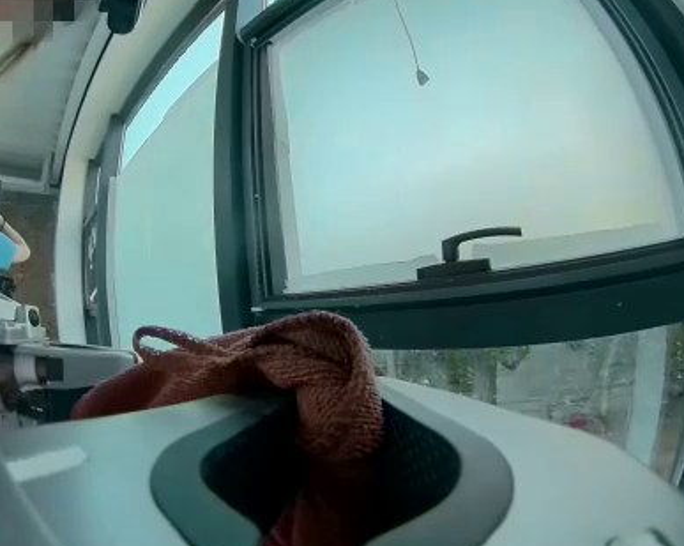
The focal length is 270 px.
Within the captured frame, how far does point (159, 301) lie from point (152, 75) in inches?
57.82

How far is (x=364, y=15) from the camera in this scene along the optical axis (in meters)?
0.494

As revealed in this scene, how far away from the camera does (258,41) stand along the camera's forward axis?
593 mm

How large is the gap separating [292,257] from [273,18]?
0.670m

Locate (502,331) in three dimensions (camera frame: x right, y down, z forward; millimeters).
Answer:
(228, 86, 348)

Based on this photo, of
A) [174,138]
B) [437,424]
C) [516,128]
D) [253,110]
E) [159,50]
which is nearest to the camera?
[437,424]

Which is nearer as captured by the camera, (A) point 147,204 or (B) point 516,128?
(B) point 516,128

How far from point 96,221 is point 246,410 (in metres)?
2.463

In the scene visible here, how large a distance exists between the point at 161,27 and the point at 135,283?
1.459 m

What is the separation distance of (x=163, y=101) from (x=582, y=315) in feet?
6.000

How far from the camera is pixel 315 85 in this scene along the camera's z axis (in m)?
0.581

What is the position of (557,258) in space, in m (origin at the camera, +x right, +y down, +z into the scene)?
(0.338, -0.016, 0.354)

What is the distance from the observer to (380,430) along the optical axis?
0.267 feet

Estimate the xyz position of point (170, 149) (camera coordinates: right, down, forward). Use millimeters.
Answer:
(-777, -549, 1005)

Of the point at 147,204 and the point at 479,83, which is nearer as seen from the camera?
the point at 479,83

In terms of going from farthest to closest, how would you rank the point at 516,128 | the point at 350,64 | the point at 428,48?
the point at 350,64, the point at 428,48, the point at 516,128

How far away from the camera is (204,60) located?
0.893 m

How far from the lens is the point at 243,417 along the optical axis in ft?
0.227

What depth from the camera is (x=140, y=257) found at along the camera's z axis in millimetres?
1194

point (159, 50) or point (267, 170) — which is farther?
point (159, 50)

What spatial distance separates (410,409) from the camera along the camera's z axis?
0.253ft

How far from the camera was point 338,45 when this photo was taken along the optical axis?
0.539 metres

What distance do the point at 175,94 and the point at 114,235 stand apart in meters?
1.149
